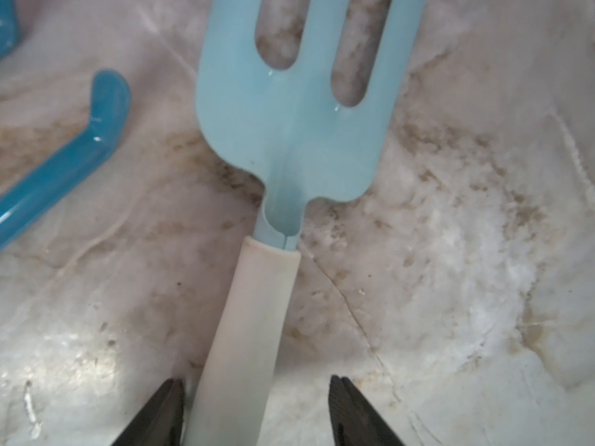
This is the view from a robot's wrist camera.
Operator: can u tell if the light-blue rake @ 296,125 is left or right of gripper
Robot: Right
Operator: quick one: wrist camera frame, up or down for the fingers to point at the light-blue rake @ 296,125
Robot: Up
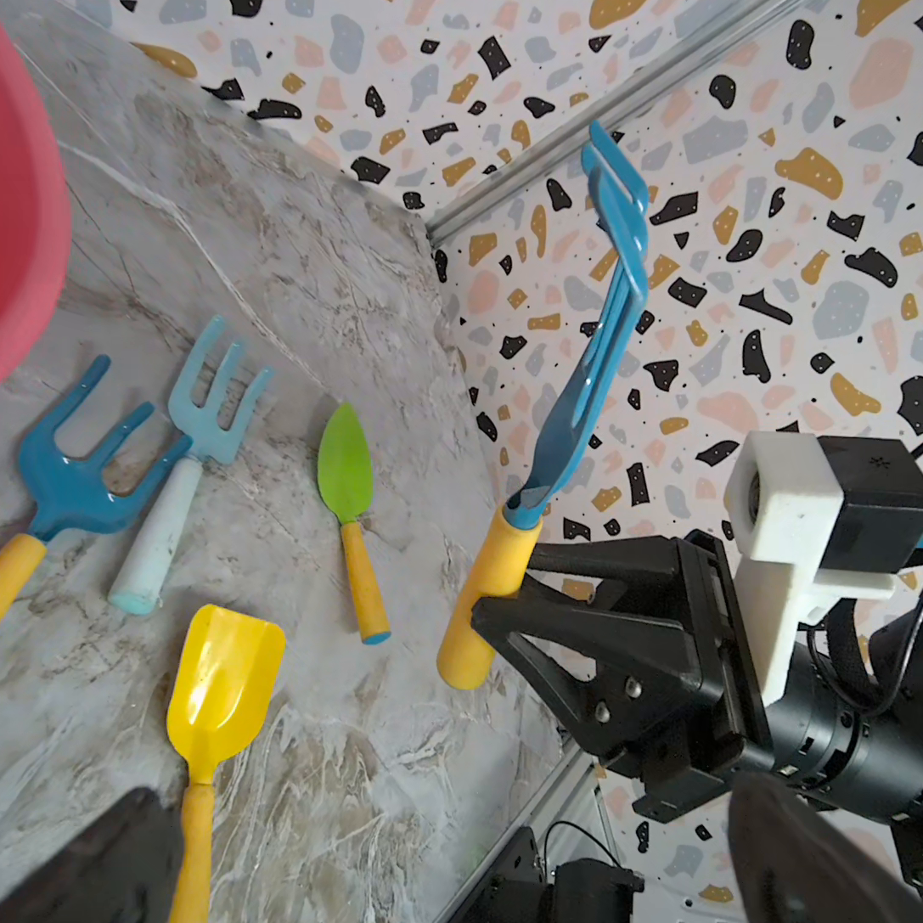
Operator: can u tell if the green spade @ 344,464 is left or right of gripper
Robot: Left
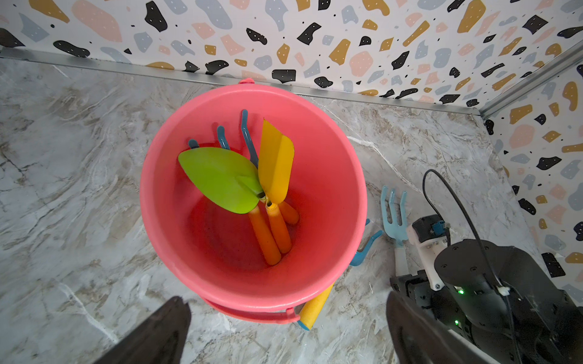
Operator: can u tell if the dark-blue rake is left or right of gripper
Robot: Left
